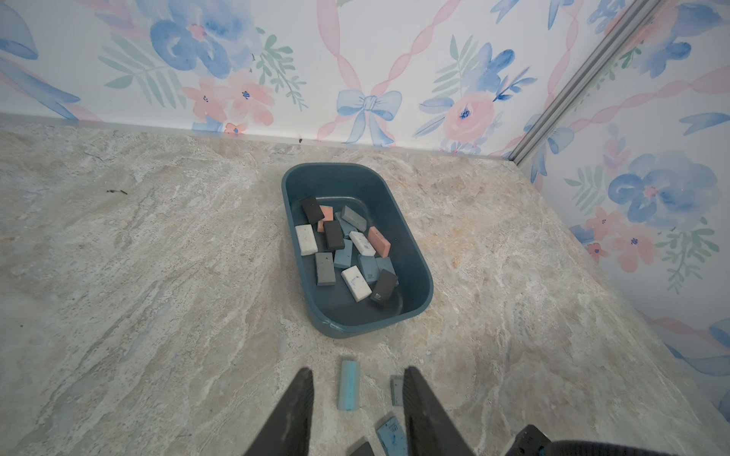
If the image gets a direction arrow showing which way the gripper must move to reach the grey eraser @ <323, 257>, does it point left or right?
left

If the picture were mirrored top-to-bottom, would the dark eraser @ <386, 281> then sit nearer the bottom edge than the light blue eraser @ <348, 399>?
yes

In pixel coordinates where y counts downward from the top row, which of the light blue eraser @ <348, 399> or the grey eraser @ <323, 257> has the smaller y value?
the grey eraser

